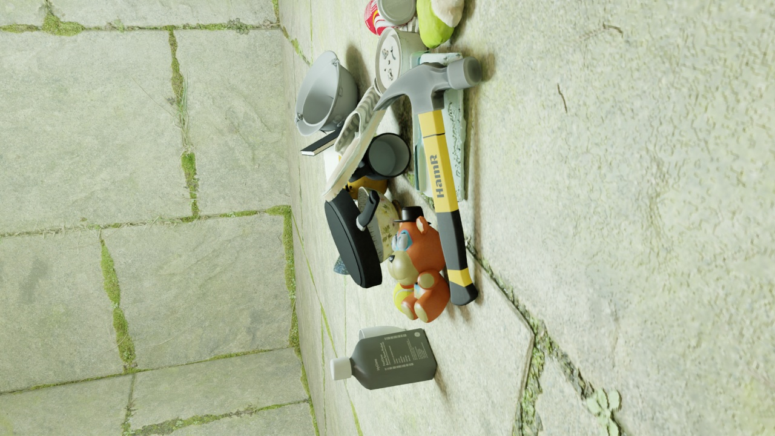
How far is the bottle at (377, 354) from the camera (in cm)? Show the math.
Edges: (330, 368), (433, 351)
Real size ≈ 18.0 cm
Size in pixels = √((433 − 330)² + (368 − 351)²) = 104 px
Focal length ≈ 560 px
Distance from the camera = focal length × real size / size in pixels = 560 × 18.0 / 104 = 96.9 cm
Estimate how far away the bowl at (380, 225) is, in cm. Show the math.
Edges: (360, 187), (388, 257)
Real size ≈ 14.1 cm
Size in pixels = √((388 − 360)² + (257 − 187)²) = 75 px
Distance from the camera = focal length × real size / size in pixels = 560 × 14.1 / 75 = 105.3 cm
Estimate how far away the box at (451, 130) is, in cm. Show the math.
Edges: (428, 51), (431, 198)
Real size ≈ 20.4 cm
Size in pixels = √((431 − 428)² + (198 − 51)²) = 147 px
Distance from the camera = focal length × real size / size in pixels = 560 × 20.4 / 147 = 77.7 cm
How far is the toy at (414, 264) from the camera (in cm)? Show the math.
Edges: (405, 207), (426, 322)
Real size ≈ 17.9 cm
Size in pixels = √((426 − 405)² + (322 − 207)²) = 117 px
Distance from the camera = focal length × real size / size in pixels = 560 × 17.9 / 117 = 85.7 cm
